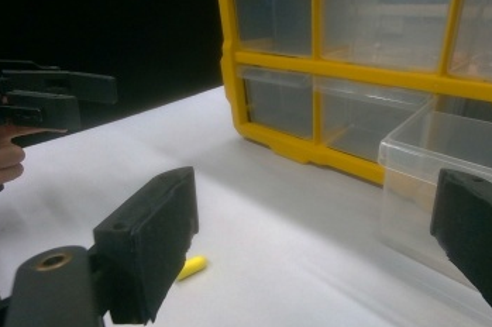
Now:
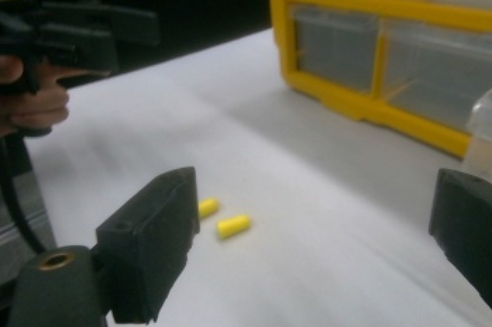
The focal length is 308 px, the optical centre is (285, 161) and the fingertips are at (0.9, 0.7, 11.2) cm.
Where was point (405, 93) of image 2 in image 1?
[343, 137]
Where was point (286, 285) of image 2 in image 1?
[241, 317]
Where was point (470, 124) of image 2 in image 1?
[379, 160]
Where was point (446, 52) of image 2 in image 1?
[369, 102]
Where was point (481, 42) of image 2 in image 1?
[391, 95]
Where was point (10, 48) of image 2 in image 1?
out of view
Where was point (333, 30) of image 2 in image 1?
[277, 86]
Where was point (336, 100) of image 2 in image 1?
[284, 146]
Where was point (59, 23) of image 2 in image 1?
[20, 87]
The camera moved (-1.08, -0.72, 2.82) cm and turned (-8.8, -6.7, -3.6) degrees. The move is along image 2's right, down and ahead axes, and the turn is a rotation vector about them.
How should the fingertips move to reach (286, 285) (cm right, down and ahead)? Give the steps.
Same point in image 1: (241, 317)
Lens distortion: small
Corrected for the turn = (241, 317) rotated by (8.8, 6.7, 3.6) degrees = (271, 258)
Parallax in y = 258 - 285 = -27 px
Pixels from centre = 258 - 161 = 97 px
Depth = (focal length * move down - pixels from centre * move ahead) / parallax = (308 * (-0.72) - 97 * 2.82) / (-27) = (-221.76 - 273.54) / (-27) = -495.3 / (-27) = 18.3 cm
Right of the camera = (x - centre x) * depth / focal length = (286 - 285) * 18.3 / 308 = 0.1 cm
Down from the camera = (y - centre y) * depth / focal length = (285 - 161) * 18.3 / 308 = 7.4 cm
Offset = (right, down, depth) - fingertips = (0.1, 7.4, 18.3) - (0.9, 0.7, 11.2) = (-0.8, 6.7, 7.1) cm
Between the fingers? no
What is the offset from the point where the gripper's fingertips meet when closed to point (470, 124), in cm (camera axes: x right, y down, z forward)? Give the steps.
Same point in image 1: (379, 160)
Lens distortion: small
Corrected for the turn = (379, 160) rotated by (8.8, 6.7, 3.6) degrees = (423, 119)
Parallax in x = 423 - 470 = -47 px
Pixels from centre = 423 - 285 = 138 px
Depth = (focal length * move right - pixels from centre * move ahead) / parallax = (308 * (-1.08) - 138 * 2.82) / (-47) = (-332.64 - 389.16) / (-47) = -721.8 / (-47) = 15.4 cm
Right of the camera = (x - centre x) * depth / focal length = (470 - 285) * 15.4 / 308 = 9.2 cm
Down from the camera = (y - centre y) * depth / focal length = (124 - 161) * 15.4 / 308 = -1.9 cm
Offset = (right, down, depth) - fingertips = (9.2, -1.9, 15.4) - (0.9, 0.7, 11.2) = (8.3, -2.6, 4.2) cm
Between the fingers? no
